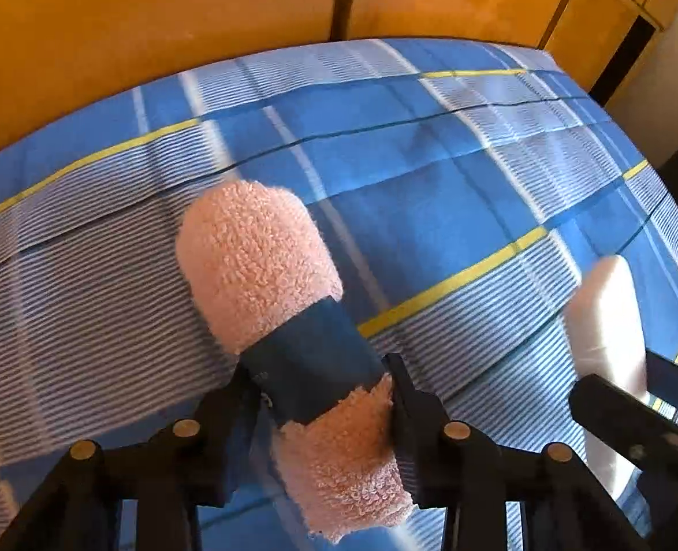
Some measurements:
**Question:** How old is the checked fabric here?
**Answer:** The photo can't show how old the fabric is.

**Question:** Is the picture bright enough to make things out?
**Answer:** Yes, it's well lit.

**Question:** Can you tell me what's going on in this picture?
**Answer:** Black gripper jaws are on either side of a rolled pink towel with a dark blue band, over a blue plaid cover with a smooth white object off to the right.

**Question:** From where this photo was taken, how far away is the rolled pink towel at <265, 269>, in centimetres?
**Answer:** 10.7 cm.

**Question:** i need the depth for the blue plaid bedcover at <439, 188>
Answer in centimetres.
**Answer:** Its depth is about 20.3 cm.

